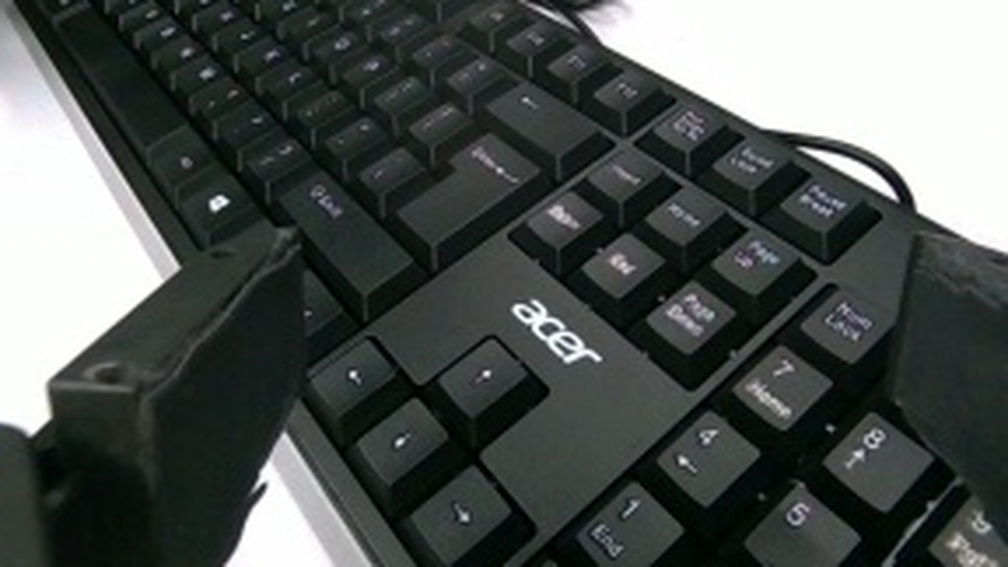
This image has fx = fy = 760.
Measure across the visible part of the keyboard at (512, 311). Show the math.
Physical size ≈ 12.5 cm
Opposite edges: (299, 447), (778, 144)
Size in pixels = √((778 - 299)² + (447 - 144)²) = 567 px
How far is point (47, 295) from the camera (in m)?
0.210
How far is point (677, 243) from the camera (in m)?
0.163
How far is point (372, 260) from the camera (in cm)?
17.6
